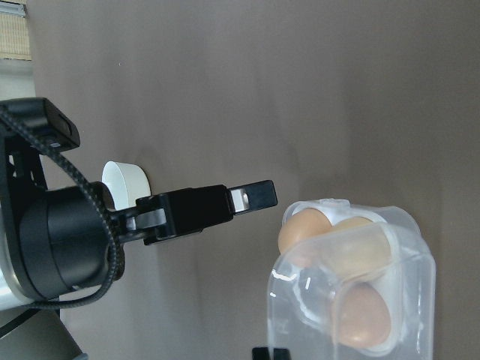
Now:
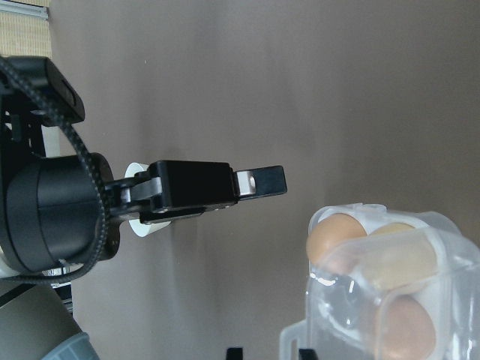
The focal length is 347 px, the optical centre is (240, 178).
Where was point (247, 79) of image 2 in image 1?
[211, 87]
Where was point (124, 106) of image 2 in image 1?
[102, 106]
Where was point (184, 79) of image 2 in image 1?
[157, 83]
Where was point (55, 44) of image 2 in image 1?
[33, 43]
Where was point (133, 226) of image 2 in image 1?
hidden
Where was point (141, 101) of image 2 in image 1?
[118, 102]
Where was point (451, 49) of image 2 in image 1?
[369, 70]
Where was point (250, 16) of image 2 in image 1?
[212, 30]
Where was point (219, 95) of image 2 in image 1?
[188, 100]
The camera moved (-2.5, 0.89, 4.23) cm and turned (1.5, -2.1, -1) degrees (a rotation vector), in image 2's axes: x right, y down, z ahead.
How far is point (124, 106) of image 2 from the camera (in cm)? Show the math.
Match in image 1: (102, 106)
Lens distortion: small
Corrected for the turn = (102, 106) rotated by (-1.5, 2.1, 1) degrees = (118, 114)
Disparity in y = 114 − 106 = 8 px, too small to triangulate
Depth by eye ≈ 69.1 cm
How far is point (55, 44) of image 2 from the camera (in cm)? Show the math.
Match in image 1: (33, 43)
Lens distortion: small
Corrected for the turn = (33, 43) rotated by (-1.5, 2.1, 1) degrees = (54, 53)
Disparity in y = 53 − 44 = 9 px, too small to triangulate
Depth by eye ≈ 116.9 cm
